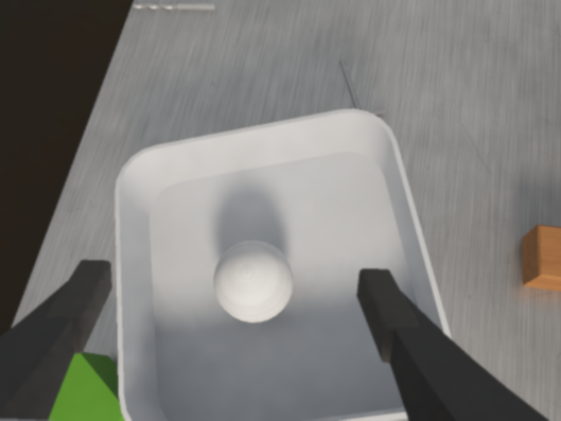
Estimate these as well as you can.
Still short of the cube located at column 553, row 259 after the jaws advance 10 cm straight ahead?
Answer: No.
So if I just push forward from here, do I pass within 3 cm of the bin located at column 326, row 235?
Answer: No.
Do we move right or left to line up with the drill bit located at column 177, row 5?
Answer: Left.
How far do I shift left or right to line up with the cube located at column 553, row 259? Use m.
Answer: Right by 0.15 m.
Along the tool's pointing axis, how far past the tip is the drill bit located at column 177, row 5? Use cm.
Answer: ~26 cm.
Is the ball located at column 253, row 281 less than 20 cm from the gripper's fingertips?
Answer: Yes.
